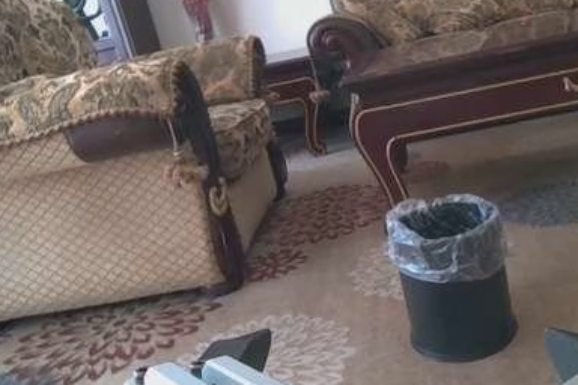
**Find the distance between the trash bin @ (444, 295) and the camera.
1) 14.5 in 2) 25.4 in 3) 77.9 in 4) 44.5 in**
4)

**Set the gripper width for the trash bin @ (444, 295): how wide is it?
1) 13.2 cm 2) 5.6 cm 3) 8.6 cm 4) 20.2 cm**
4)

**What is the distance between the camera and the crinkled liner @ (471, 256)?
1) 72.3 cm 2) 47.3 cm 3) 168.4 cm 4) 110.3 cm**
4)

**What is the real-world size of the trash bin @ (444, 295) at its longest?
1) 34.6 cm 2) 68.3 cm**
1)

